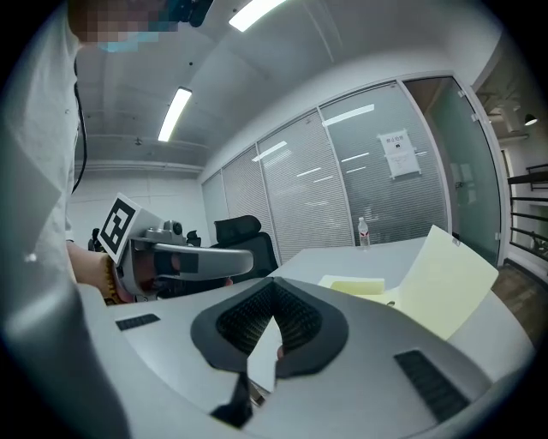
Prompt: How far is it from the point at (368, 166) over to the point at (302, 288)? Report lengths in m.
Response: Looks like 1.53 m.

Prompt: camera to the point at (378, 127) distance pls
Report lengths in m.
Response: The camera is 0.99 m from the point at (378, 127).

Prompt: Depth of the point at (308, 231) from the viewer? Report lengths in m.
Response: The point at (308, 231) sits about 1.61 m away.

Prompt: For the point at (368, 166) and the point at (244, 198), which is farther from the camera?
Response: I'd go with the point at (244, 198).

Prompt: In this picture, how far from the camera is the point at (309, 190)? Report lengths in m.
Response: Maybe 1.55 m.

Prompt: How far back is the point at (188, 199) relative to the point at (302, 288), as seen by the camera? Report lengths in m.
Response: by 2.87 m

